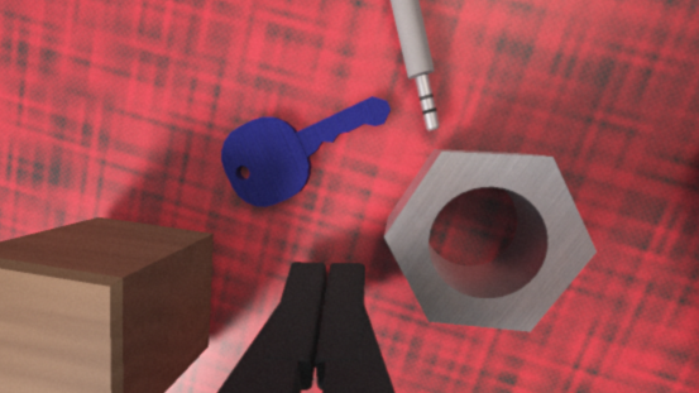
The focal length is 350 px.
I'd like the distance from the camera to the plug located at (412, 38).
[A] 4cm
[B] 1cm
[C] 2cm
[D] 8cm

[D]

How far is the nut located at (517, 271) away from the block located at (85, 319)?
[A] 9cm
[B] 5cm
[C] 3cm

[A]

dist the key located at (287, 151) to the plug located at (412, 38)?
[A] 6cm
[B] 4cm

[B]

Estimate the camera's range to the key located at (287, 151).
[A] 18cm
[B] 3cm
[C] 10cm
[D] 5cm

[C]

